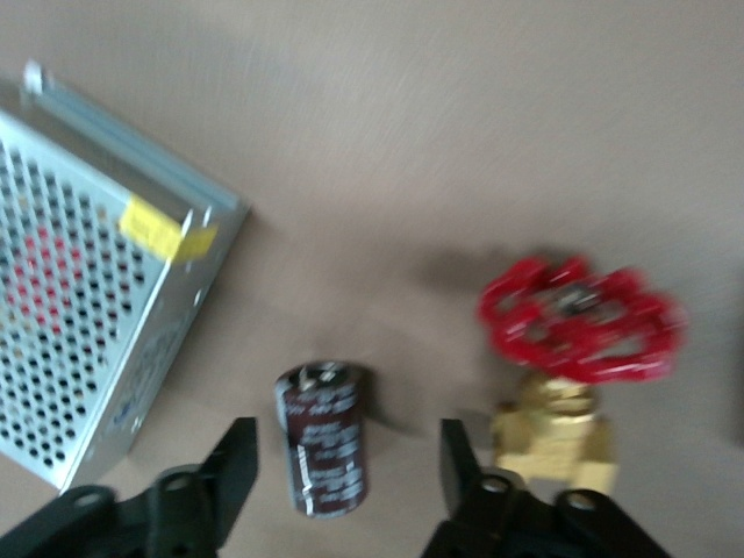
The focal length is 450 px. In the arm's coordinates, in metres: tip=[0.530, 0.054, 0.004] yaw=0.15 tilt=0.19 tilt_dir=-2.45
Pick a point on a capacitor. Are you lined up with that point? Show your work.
Capacitor: pixel (322, 455)
Going straight down, the gripper lands at: (347, 454)
Error right in the image ≈ -0.005 m
Error up in the image ≈ 0.009 m
Image right, in the arm's axes = (cos(yaw), sin(yaw)) = (cos(0.15), sin(0.15)) = (0.989, 0.149)
Image up, in the arm's axes = (-sin(yaw), cos(yaw)) = (-0.149, 0.989)
Move = error right · image right + error up · image up = -0.005 · (0.989, 0.149) + 0.009 · (-0.149, 0.989) = (-0.006, 0.008) m
Goal = tip + move = (0.530, 0.054) + (-0.006, 0.008) = (0.524, 0.062) m
Length of the move = √((-0.006)² + 0.008²) = 0.010 m
Lined up (within 0.02 m)? 0.010 < 0.02, so yes
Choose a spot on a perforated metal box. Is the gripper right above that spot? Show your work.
Perforated metal box: pixel (81, 327)
Going straight down, the gripper lands at: (347, 454)
Error right in the image ≈ -0.078 m
Error up in the image ≈ 0.053 m
Image right, in the arm's axes = (cos(yaw), sin(yaw)) = (cos(0.15), sin(0.15)) = (0.989, 0.149)
Image up, in the arm's axes = (-sin(yaw), cos(yaw)) = (-0.149, 0.989)
Move = error right · image right + error up · image up = -0.078 · (0.989, 0.149) + 0.053 · (-0.149, 0.989) = (-0.085, 0.041) m
Goal = tip + move = (0.530, 0.054) + (-0.085, 0.041) = (0.445, 0.095) m
Length of the move = √((-0.085)² + 0.041²) = 0.094 m
Lined up (within 0.02 m)? 0.094 ≥ 0.02, so no
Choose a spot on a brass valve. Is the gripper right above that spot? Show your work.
Brass valve: pixel (558, 436)
Going straight down, the gripper lands at: (347, 454)
Error right in the image ≈ 0.070 m
Error up in the image ≈ 0.020 m
Image right, in the arm's axes = (cos(yaw), sin(yaw)) = (cos(0.15), sin(0.15)) = (0.989, 0.149)
Image up, in the arm's axes = (-sin(yaw), cos(yaw)) = (-0.149, 0.989)
Move = error right · image right + error up · image up = 0.070 · (0.989, 0.149) + 0.020 · (-0.149, 0.989) = (0.066, 0.030) m
Goal = tip + move = (0.530, 0.054) + (0.066, 0.030) = (0.596, 0.084) m
Length of the move = √(0.066² + 0.030²) = 0.072 m
Lined up (within 0.02 m)? 0.072 ≥ 0.02, so no
